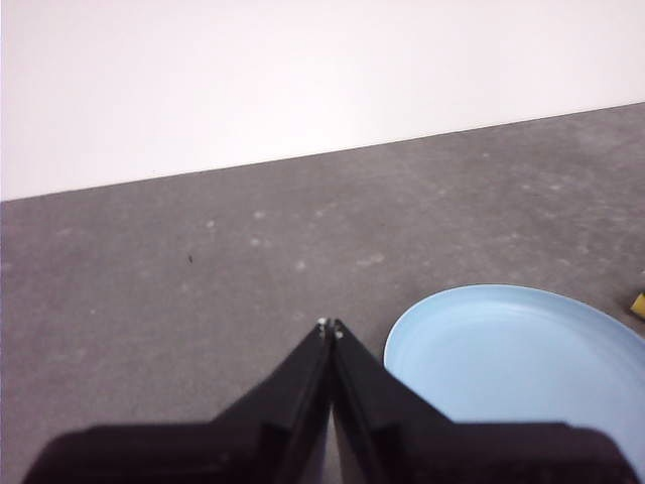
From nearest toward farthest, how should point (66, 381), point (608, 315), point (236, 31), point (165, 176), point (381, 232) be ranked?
point (66, 381) < point (608, 315) < point (381, 232) < point (236, 31) < point (165, 176)

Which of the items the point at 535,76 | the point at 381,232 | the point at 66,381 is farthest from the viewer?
the point at 535,76

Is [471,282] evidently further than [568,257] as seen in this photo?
No

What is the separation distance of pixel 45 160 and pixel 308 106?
0.421 meters

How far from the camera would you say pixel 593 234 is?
544 millimetres

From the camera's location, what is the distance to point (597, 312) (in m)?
0.387

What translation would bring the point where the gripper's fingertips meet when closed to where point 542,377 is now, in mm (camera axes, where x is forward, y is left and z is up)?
(228, -161, -73)

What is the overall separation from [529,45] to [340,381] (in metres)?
0.930

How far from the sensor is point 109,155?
72.7 centimetres

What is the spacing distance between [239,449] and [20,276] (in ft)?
1.894

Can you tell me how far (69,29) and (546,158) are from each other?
2.431ft

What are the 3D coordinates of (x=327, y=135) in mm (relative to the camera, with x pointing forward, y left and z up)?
(822, 6, 193)

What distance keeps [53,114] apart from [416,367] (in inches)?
25.07

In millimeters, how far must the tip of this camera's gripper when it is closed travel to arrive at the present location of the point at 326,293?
343

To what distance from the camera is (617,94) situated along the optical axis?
0.985 metres

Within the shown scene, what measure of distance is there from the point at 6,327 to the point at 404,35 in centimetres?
69.9

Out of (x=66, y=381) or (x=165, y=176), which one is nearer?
(x=66, y=381)

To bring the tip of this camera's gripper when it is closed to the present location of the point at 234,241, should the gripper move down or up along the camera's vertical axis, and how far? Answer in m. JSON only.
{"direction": "up", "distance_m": 0.031}

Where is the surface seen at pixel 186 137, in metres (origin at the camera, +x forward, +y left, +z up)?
(0.750, 0.235, 0.172)

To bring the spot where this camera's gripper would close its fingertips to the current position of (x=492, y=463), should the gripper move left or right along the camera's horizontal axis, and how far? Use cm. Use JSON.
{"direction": "right", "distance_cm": 1.7}

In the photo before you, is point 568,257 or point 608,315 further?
point 568,257

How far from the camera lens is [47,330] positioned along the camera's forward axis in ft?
1.426

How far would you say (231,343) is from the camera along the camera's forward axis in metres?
0.408

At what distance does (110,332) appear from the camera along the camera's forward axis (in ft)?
1.408

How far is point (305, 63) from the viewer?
0.750 meters

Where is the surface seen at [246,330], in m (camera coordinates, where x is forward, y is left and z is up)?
(0.422, 0.078, -0.081)

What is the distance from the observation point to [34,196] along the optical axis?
2.361ft
